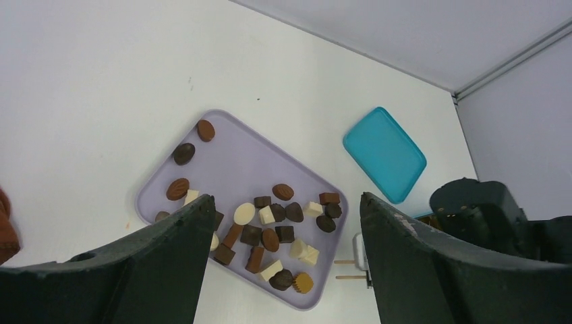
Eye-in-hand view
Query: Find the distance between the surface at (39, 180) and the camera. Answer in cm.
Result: approximately 34.7 cm
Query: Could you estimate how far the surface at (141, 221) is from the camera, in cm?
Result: approximately 38.0 cm
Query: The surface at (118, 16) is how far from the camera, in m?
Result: approximately 0.484 m
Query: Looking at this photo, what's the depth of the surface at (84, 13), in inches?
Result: approximately 18.0 in
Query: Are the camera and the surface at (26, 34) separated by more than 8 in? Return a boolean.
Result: true
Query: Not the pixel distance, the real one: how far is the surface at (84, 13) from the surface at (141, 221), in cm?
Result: approximately 35.0 cm
